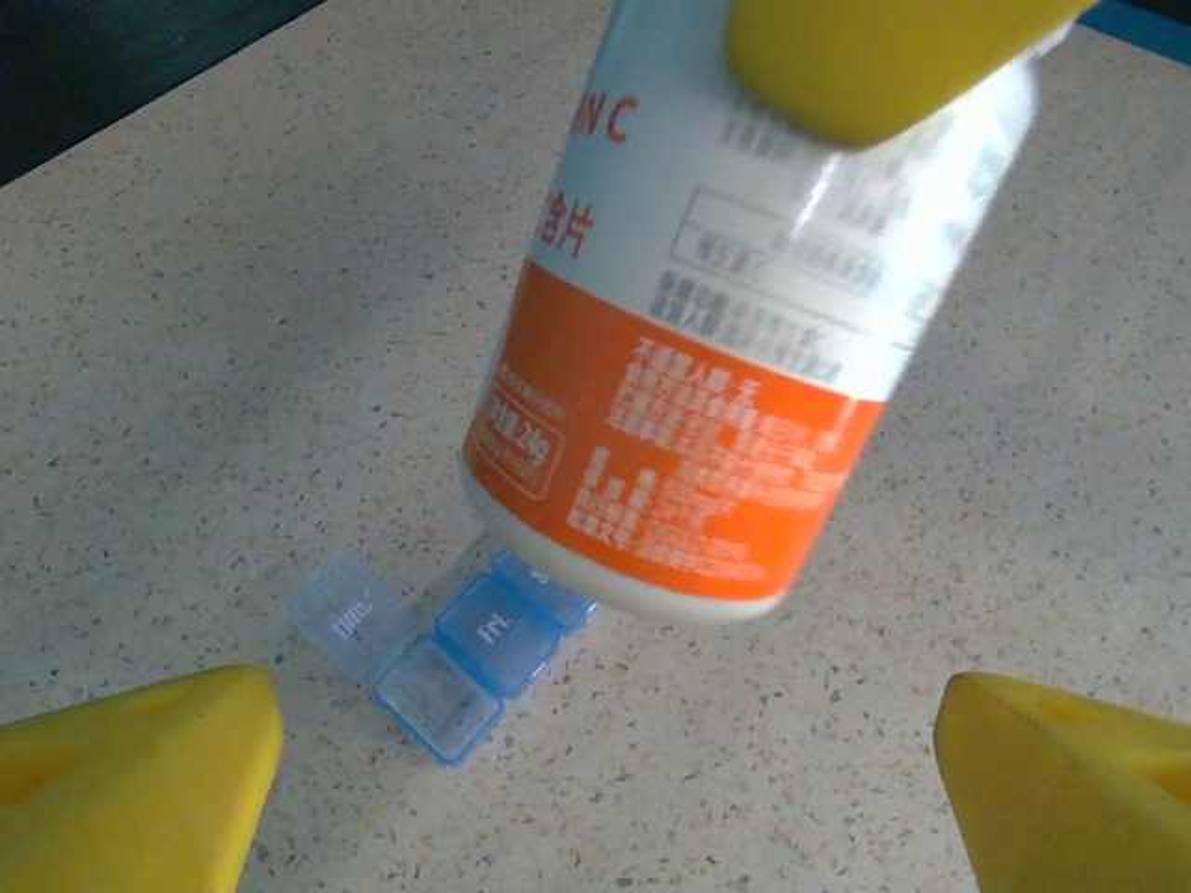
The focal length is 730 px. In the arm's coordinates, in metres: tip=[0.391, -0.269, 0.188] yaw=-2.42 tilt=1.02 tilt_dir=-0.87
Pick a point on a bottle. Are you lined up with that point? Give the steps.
Bottle: pixel (734, 278)
Going straight down, the gripper lands at: (587, 817)
Error right in the picture ≈ 0.008 m
Error up in the picture ≈ 0.026 m
Picture right, in the arm's axes = (cos(yaw), sin(yaw)) = (cos(-2.42), sin(-2.42)) = (-0.751, -0.661)
Picture up, in the arm's axes = (-sin(yaw), cos(yaw)) = (0.661, -0.751)
Move = error right × picture right + error up × picture up = 0.008 × (-0.751, -0.661) + 0.026 × (0.661, -0.751) = (0.011, -0.025) m
Target = tip + move = (0.391, -0.269) + (0.011, -0.025) = (0.402, -0.294) m
Distance to move = √(0.011² + (-0.025)²) = 0.027 m
Lined up (within 0.02 m)? 0.027 ≥ 0.02, so no
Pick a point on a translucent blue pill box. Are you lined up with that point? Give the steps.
Translucent blue pill box: pixel (443, 683)
Going straight down, the gripper lands at: (587, 817)
Error right in the picture ≈ -0.049 m
Error up in the picture ≈ 0.038 m
Picture right, in the arm's axes = (cos(yaw), sin(yaw)) = (cos(-2.42), sin(-2.42)) = (-0.751, -0.661)
Picture up, in the arm's axes = (-sin(yaw), cos(yaw)) = (0.661, -0.751)
Move = error right × picture right + error up × picture up = -0.049 × (-0.751, -0.661) + 0.038 × (0.661, -0.751) = (0.062, 0.004) m
Target = tip + move = (0.391, -0.269) + (0.062, 0.004) = (0.453, -0.265) m
Distance to move = √(0.062² + 0.004²) = 0.062 m
Lined up (within 0.02 m)? 0.062 ≥ 0.02, so no
